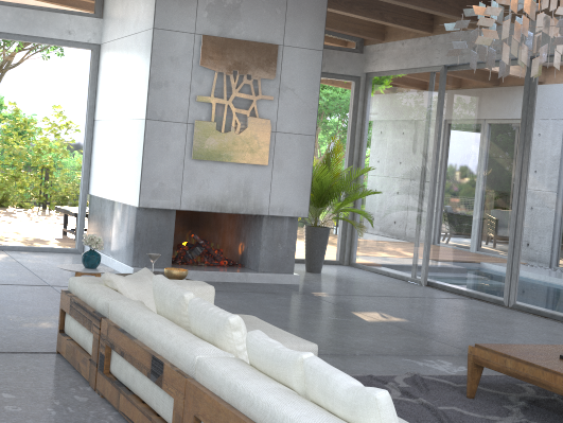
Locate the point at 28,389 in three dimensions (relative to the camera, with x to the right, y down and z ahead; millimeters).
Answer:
(-1394, 984, 5093)

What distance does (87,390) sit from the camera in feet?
17.1

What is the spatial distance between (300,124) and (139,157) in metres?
1.92

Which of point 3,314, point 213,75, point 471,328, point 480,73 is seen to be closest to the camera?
point 3,314

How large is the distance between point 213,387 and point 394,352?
12.2 ft

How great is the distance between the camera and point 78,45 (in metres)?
11.6

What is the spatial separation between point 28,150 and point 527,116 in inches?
232

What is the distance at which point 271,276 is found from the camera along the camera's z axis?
1072 cm

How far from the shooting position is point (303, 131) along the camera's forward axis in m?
10.7

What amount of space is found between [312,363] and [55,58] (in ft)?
29.3

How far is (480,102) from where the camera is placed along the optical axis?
11.3 m

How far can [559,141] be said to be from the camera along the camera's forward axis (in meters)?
10.1

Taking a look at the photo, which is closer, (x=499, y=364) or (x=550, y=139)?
(x=499, y=364)

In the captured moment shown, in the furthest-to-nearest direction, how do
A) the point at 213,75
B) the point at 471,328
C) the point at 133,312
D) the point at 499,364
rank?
the point at 213,75
the point at 471,328
the point at 499,364
the point at 133,312

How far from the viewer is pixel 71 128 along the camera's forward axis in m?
11.7

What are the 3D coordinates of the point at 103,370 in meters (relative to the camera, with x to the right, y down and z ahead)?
(-0.97, 0.87, 5.09)

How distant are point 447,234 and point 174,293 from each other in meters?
7.36

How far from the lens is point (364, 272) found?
12786mm

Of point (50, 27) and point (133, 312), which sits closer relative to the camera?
point (133, 312)

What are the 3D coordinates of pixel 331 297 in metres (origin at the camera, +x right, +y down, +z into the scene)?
(0.52, 0.90, 10.06)

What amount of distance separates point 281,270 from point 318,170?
2.76 meters

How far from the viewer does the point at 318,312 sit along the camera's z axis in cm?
895

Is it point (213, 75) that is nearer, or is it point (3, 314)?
point (3, 314)
